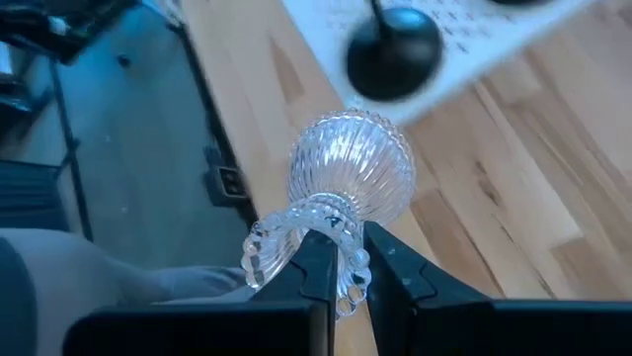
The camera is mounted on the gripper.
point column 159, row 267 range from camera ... 1605 millimeters
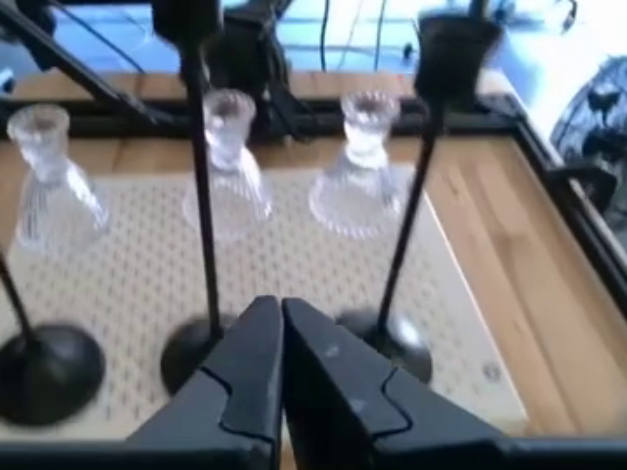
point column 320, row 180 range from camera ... 448 millimeters
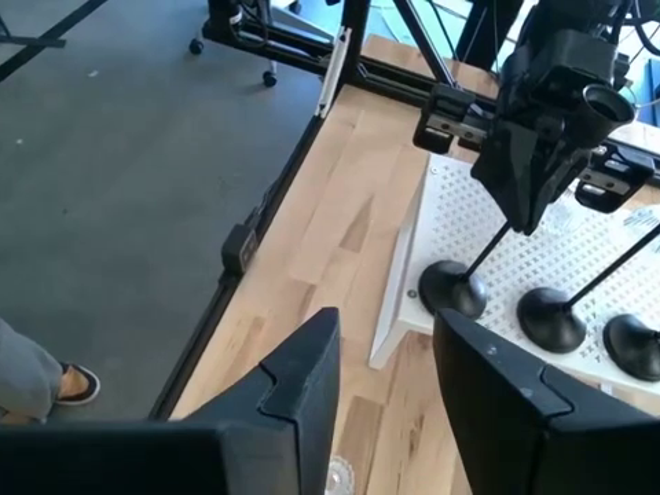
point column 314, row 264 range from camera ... 619 millimeters
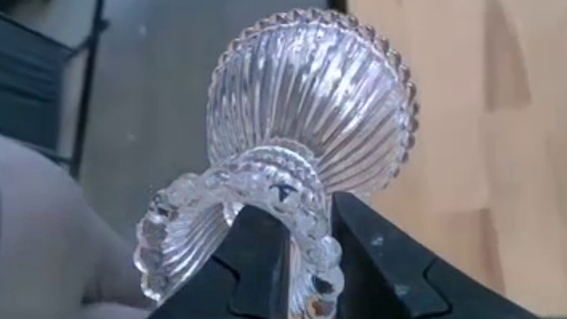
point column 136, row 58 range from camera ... 2038 millimeters
